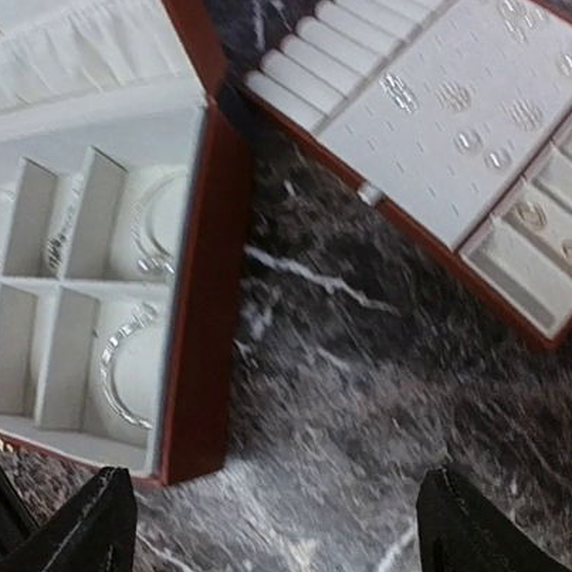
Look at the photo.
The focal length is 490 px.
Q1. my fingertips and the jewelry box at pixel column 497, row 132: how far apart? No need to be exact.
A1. 19 cm

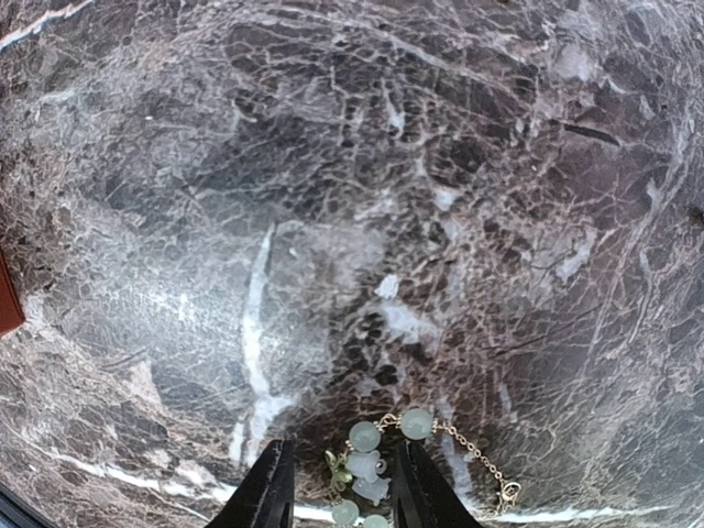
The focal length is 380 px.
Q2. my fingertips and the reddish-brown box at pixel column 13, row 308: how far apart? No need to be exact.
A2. 12 cm

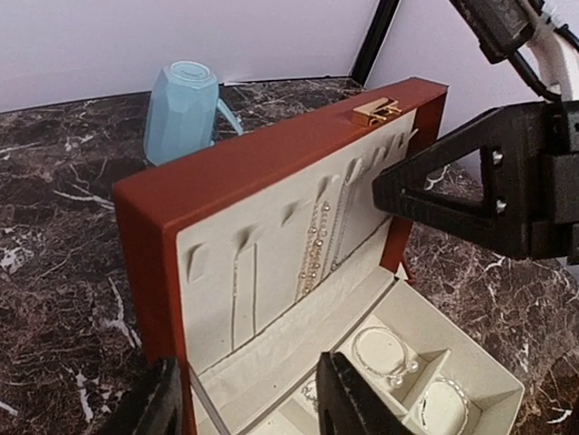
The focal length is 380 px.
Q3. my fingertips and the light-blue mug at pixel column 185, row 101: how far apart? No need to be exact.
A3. 32 cm

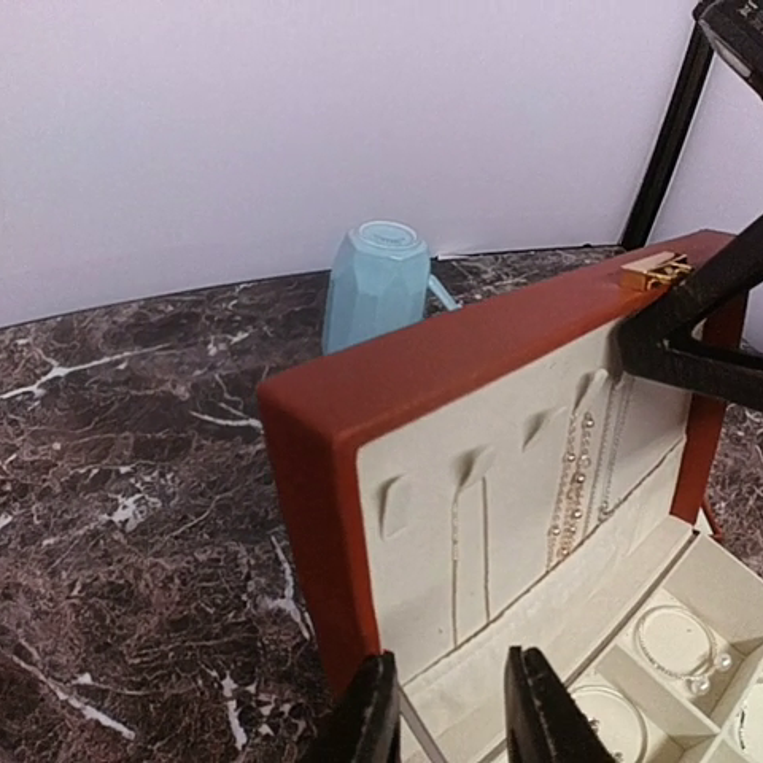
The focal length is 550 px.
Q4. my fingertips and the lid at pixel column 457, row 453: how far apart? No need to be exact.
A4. 5 cm

